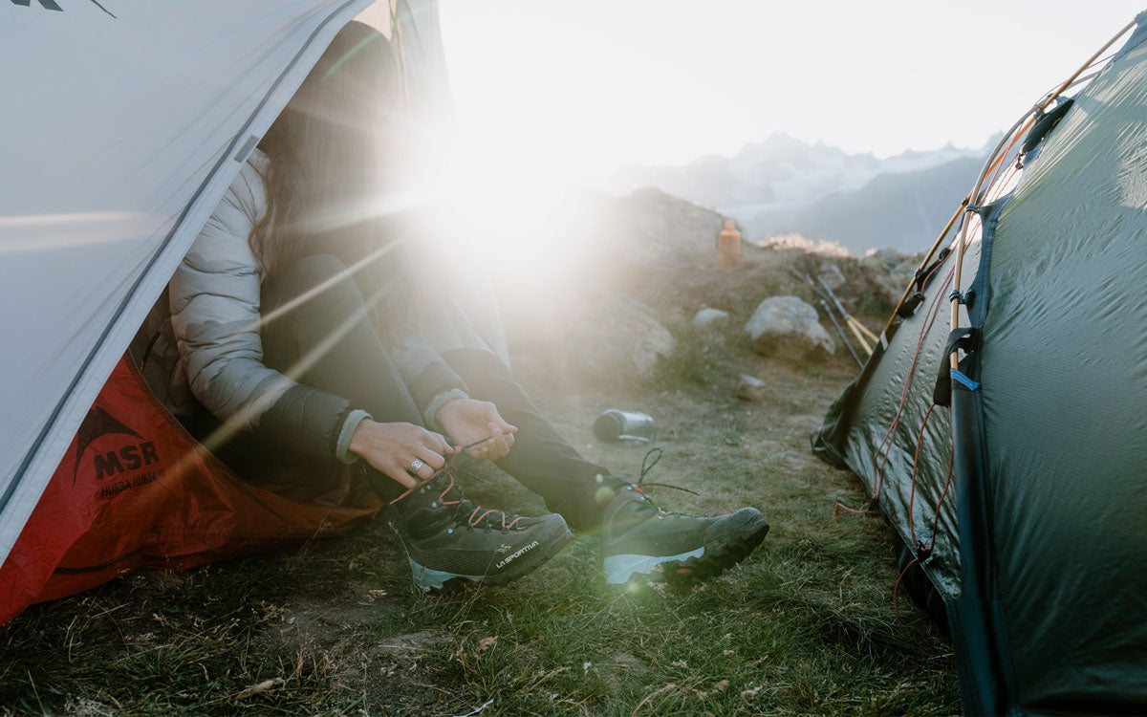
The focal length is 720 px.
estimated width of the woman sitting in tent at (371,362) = 454 mm
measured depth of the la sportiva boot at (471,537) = 1142 mm
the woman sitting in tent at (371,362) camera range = 1188 mm
